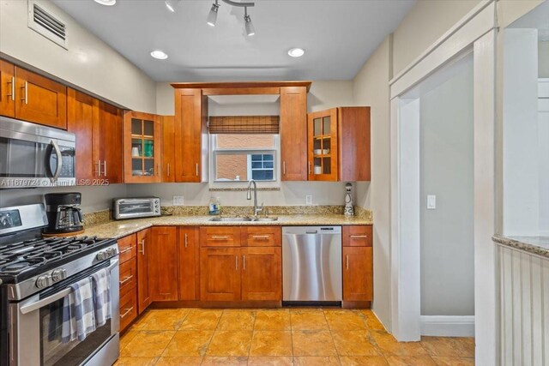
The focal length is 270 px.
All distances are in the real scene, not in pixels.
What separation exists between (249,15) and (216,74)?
1.24m

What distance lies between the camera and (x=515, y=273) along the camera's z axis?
3.88ft

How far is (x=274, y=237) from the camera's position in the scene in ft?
9.61

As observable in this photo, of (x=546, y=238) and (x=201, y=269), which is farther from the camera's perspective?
(x=201, y=269)

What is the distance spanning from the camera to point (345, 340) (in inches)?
92.5

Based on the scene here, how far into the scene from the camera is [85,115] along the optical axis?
7.90ft

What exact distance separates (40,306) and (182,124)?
2271 millimetres

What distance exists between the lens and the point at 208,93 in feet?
10.8

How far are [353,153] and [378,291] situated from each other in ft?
4.72

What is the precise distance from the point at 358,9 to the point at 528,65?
1.28 m

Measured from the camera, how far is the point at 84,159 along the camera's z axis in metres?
2.40

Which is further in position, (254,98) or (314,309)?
(254,98)

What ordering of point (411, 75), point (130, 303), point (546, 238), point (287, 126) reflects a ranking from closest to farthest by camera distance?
point (546, 238) < point (411, 75) < point (130, 303) < point (287, 126)

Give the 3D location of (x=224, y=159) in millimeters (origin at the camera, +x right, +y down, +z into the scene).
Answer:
(-667, -308, 3650)

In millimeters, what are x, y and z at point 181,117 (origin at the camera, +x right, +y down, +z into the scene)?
(-1107, -776, 3270)

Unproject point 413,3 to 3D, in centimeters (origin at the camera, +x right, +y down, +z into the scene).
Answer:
(101, -132, 201)

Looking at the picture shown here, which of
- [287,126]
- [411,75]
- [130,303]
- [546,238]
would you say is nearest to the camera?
[546,238]

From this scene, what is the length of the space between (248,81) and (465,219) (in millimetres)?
2650

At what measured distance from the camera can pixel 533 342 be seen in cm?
111

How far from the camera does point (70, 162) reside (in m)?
2.17

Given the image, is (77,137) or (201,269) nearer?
(77,137)

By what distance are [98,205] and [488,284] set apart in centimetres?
338

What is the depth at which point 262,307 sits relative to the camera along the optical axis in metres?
2.98
